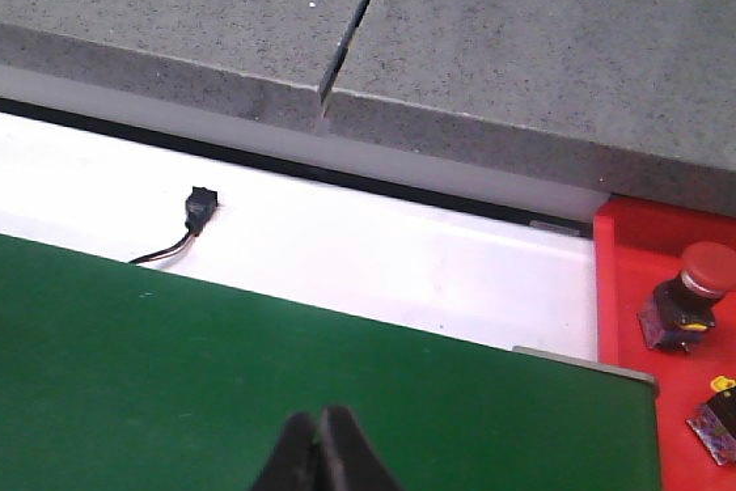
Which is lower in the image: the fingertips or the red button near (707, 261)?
The fingertips are lower in the image.

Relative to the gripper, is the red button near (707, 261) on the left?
No.

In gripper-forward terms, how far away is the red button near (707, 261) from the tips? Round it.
Along the tool axis, the red button near (707, 261) sits beyond the tool tip by 0.28 m.

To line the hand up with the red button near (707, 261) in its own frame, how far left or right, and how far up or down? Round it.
To center the red button near (707, 261) on the tool axis, the gripper moves 0.23 m right and 0.05 m down.

